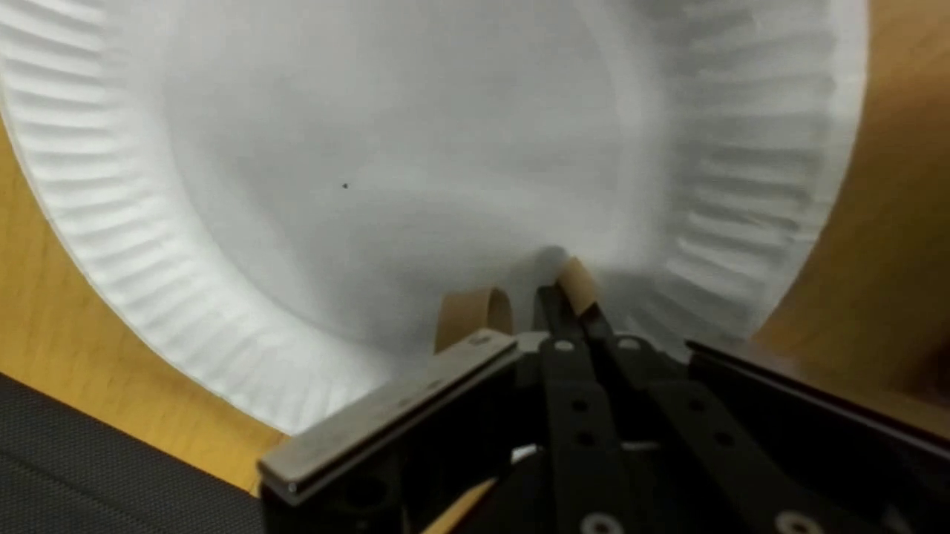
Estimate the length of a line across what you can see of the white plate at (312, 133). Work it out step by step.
Actual span ~ 22.1 cm
Opposite edges: (46, 216), (827, 216)
Span in pixels = 827 - 46 = 781 px
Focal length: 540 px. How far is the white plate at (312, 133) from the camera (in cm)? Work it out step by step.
Distance = focal length * actual span / span in pixels = 540 * 22.1 / 781 = 15.3 cm
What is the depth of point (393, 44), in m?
0.144
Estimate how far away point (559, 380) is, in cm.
10.5
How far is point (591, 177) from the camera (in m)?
0.157
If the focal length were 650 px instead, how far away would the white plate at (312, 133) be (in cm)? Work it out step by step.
Distance = focal length * actual span / span in pixels = 650 * 22.1 / 781 = 18.4 cm
